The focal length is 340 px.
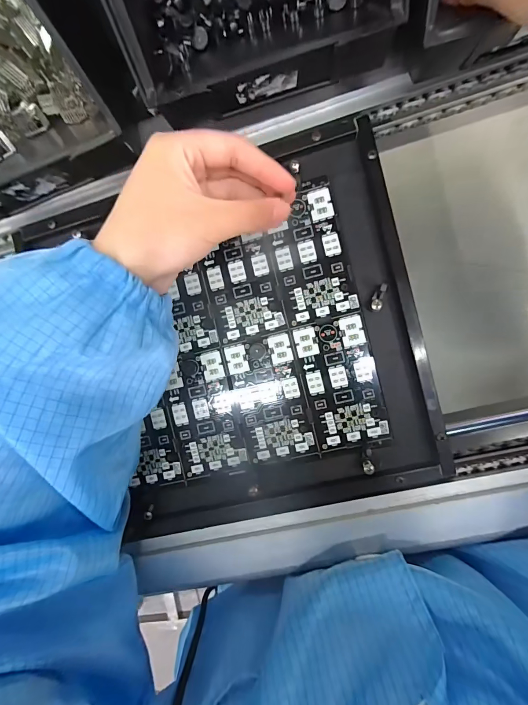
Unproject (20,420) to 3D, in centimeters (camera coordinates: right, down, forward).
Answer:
(-11.4, 3.2, 16.0)

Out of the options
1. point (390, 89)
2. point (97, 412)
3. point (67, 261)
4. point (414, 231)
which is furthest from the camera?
point (414, 231)

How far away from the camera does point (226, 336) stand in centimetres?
27.4

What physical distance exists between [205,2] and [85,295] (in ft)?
0.741

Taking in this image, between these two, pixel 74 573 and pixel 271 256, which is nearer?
pixel 74 573

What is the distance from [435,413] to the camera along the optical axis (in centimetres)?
24.6

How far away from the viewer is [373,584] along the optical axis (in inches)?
8.51

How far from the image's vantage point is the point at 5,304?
154mm

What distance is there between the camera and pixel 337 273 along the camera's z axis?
261 millimetres

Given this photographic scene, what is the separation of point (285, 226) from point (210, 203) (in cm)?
9.3

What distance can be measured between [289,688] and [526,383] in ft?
1.086

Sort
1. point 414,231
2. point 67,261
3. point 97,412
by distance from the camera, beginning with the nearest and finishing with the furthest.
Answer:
point 67,261 < point 97,412 < point 414,231

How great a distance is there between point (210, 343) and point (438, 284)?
25.3 centimetres

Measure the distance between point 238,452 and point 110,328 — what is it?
154 millimetres

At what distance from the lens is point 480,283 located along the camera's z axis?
0.345 metres

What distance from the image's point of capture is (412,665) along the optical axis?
17.7 centimetres

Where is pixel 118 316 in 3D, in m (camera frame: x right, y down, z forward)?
(-0.071, -0.018, 0.167)

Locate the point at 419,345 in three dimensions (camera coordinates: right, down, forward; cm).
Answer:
(11.2, -0.5, 24.7)

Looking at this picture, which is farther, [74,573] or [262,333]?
[262,333]

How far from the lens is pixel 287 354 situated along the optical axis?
26.8cm

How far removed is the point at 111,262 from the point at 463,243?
0.331m

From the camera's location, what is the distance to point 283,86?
0.215 m

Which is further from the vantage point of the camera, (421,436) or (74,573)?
(421,436)
